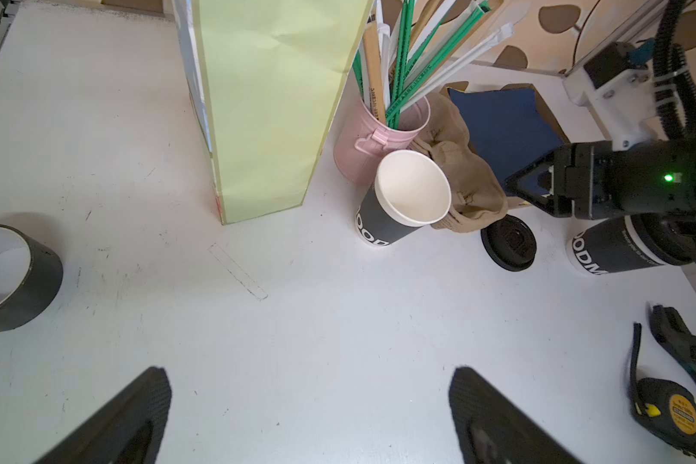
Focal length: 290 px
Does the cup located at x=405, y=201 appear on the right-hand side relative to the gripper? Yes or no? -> Yes
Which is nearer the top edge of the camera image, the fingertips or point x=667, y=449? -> The fingertips are nearer the top of the camera image than point x=667, y=449.
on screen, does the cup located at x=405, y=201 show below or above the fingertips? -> The cup located at x=405, y=201 appears above the fingertips in the picture.
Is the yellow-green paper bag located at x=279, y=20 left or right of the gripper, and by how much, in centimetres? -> The side-to-side move that centers the gripper on the yellow-green paper bag located at x=279, y=20 is 1.6 centimetres to the left.
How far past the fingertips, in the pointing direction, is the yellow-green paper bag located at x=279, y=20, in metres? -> Ignoring sideways offset, the yellow-green paper bag located at x=279, y=20 is ahead of the fingertips along the gripper's axis by 0.136 metres.
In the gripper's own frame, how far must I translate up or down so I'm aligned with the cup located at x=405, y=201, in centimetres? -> The TCP, moving up or down in the end effector's frame to center on the cup located at x=405, y=201, needs to go 3.5 centimetres down.
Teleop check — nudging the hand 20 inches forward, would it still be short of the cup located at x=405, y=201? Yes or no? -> No
